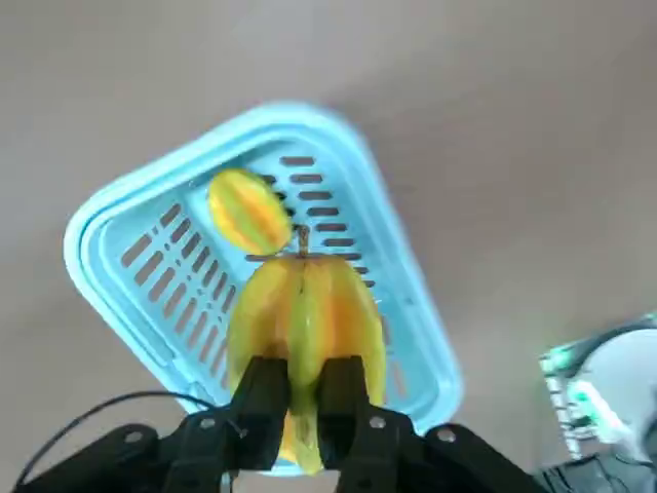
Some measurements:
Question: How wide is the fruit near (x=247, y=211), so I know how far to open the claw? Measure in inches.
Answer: around 2.7in

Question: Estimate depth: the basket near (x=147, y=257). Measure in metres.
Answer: around 0.343m

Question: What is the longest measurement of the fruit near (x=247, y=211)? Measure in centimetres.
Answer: around 9.7cm

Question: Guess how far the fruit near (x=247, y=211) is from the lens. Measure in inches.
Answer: around 15.4in

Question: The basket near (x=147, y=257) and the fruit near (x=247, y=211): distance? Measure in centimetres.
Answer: around 10.2cm

